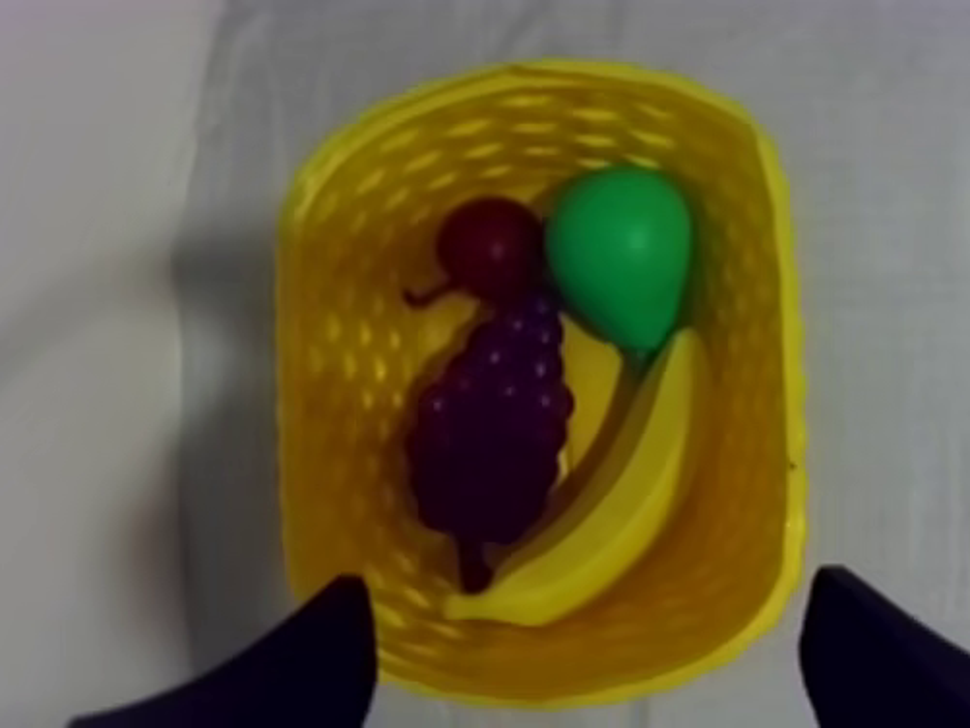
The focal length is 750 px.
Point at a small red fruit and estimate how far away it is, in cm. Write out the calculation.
Pixel: (488, 248)
Endpoints: (471, 202), (475, 295)
Size in the image = sqrt((475 - 471)^2 + (295 - 202)^2) = 93 px
True size: about 4.0 cm
Distance = focal length * true size / size in the image = 750 * 4.0 / 93 = 32.3 cm
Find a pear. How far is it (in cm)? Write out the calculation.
Pixel: (622, 252)
Endpoints: (598, 333), (638, 167)
Size in the image = sqrt((638 - 598)^2 + (333 - 167)^2) = 171 px
True size: about 7.1 cm
Distance = focal length * true size / size in the image = 750 * 7.1 / 171 = 31.1 cm
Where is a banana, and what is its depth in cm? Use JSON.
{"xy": [612, 494], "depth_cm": 31.1}
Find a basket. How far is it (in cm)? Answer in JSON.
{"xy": [773, 485], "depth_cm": 25.8}
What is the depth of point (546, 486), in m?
0.325
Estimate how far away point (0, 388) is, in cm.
26.1
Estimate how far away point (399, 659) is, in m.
0.255
